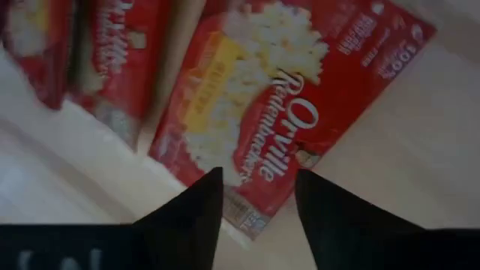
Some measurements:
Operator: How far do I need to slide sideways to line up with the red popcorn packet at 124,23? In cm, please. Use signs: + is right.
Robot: -7.8
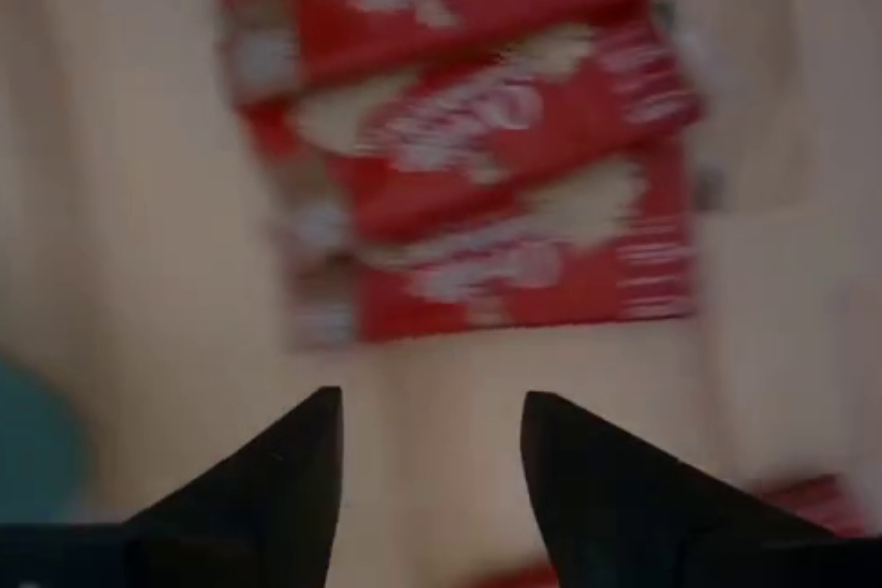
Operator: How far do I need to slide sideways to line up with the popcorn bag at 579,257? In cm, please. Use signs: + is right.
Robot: 6.0
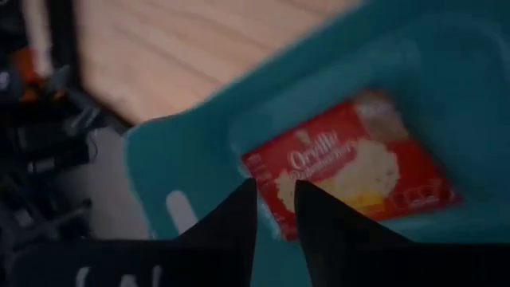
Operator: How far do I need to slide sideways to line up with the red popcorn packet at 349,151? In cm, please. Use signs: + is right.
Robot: 6.6
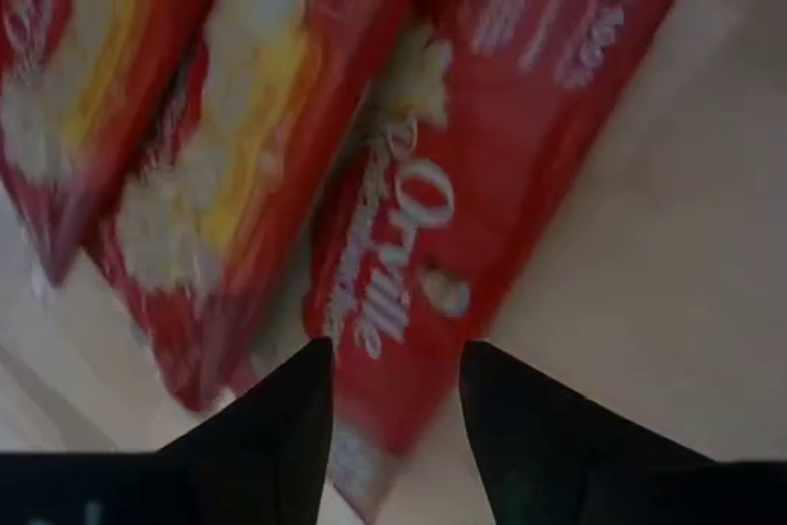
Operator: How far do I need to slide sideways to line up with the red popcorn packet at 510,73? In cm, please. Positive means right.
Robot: 2.1
